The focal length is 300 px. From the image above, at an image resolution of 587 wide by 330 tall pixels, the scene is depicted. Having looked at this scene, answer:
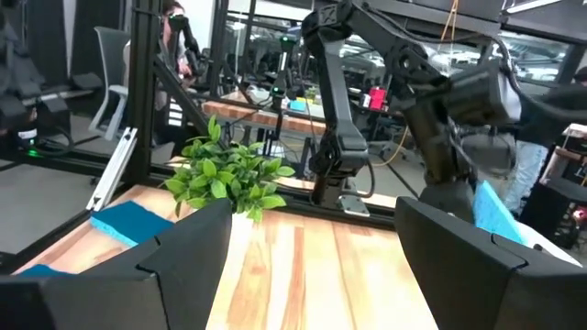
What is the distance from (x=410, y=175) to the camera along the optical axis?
3.737m

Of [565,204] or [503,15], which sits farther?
[503,15]

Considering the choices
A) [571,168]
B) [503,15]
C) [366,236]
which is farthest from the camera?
[503,15]

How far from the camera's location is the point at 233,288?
1.159 feet

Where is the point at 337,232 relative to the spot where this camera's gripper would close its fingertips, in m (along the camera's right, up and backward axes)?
(0.070, -0.107, -0.420)

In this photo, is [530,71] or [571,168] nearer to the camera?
[571,168]

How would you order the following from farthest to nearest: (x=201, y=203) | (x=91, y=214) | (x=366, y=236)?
1. (x=366, y=236)
2. (x=91, y=214)
3. (x=201, y=203)

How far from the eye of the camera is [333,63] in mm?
564

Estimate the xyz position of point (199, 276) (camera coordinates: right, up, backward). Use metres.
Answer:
(-0.024, -0.030, -0.078)

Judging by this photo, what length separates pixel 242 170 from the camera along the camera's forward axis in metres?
0.381

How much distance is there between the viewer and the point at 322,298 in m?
0.367

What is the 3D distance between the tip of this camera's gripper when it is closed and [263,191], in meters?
0.266

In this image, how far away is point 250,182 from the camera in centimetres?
37.9

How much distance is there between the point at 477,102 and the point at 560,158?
358.6 cm

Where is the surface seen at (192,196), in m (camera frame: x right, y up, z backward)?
(-0.118, -0.041, -0.353)

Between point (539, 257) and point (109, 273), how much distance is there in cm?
8.8

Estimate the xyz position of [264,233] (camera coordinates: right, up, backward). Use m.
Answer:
(-0.044, -0.116, -0.481)

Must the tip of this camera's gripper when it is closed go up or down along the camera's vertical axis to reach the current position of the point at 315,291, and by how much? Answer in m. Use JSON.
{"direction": "down", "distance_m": 0.146}

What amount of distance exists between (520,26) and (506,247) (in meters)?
5.029

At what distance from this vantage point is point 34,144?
22.31 inches

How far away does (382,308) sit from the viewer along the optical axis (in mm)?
369

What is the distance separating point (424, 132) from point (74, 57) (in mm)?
3771

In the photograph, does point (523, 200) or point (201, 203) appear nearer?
point (201, 203)

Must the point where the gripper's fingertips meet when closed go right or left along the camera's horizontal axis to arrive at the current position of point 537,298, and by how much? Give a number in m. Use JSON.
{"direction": "right", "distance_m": 0.033}

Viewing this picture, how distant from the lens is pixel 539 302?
0.052 metres

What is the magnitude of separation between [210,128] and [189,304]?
1.074 ft

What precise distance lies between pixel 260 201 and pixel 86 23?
3.687m
